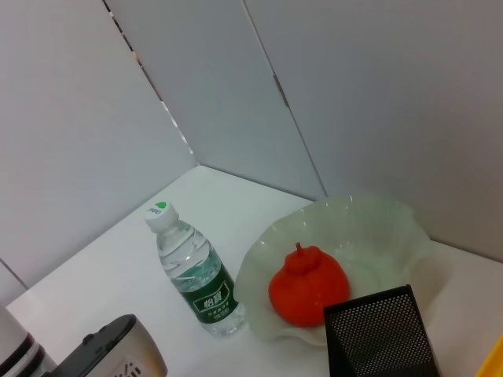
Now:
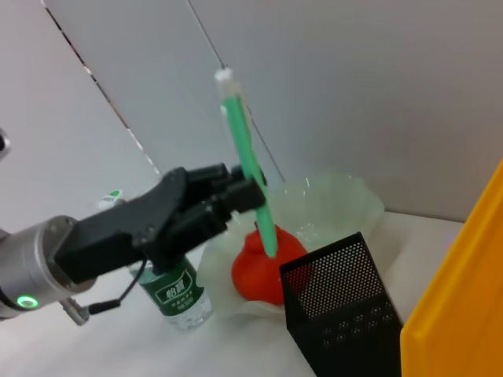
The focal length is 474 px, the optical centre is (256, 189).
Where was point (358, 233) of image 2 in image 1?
[407, 286]
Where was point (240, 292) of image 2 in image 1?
[276, 311]
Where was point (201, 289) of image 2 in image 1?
[238, 302]
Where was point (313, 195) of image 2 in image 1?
[355, 216]
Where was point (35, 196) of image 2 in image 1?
[77, 177]
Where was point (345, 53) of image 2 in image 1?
[408, 89]
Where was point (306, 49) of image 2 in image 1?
[367, 77]
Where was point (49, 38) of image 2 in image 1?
[99, 20]
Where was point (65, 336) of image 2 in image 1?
[101, 322]
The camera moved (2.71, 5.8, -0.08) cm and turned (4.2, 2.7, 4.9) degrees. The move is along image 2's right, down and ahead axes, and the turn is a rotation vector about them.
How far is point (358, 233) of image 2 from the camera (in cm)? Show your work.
Match in image 1: (407, 286)
Lens distortion: small
Corrected for the turn = (407, 286) rotated by (-4.2, -2.7, -4.9) degrees = (394, 309)
Disparity in y = 309 - 233 = 76 px
Pixels from centre = 309 - 189 = 120 px
Depth = (focal length * move down - pixels from centre * move ahead) / disparity = (474 * 5.8 - 120 * (-0.08)) / 76 = (2749.2 - (-9.6)) / 76 = 2758.8 / 76 = 36.3 cm
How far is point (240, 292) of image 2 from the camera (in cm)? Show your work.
Match in image 1: (276, 311)
Lens distortion: small
Corrected for the turn = (276, 311) rotated by (-4.2, -2.7, -4.9) degrees = (266, 347)
Disparity in y = 347 - 292 = 55 px
Pixels from centre = 347 - 189 = 158 px
Depth = (focal length * move down - pixels from centre * move ahead) / disparity = (474 * 5.8 - 158 * (-0.08)) / 55 = (2749.2 - (-12.64)) / 55 = 2761.84 / 55 = 50.2 cm
